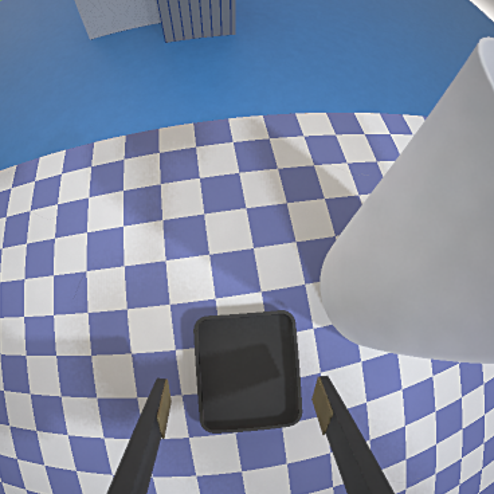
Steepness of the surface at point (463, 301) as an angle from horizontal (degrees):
89 degrees
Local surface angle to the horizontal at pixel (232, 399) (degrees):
0 degrees
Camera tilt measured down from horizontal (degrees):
72 degrees
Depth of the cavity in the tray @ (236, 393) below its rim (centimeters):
0.8 cm
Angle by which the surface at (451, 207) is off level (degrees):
89 degrees
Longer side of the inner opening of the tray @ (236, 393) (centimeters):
7.0 cm
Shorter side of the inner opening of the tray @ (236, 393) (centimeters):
5.8 cm
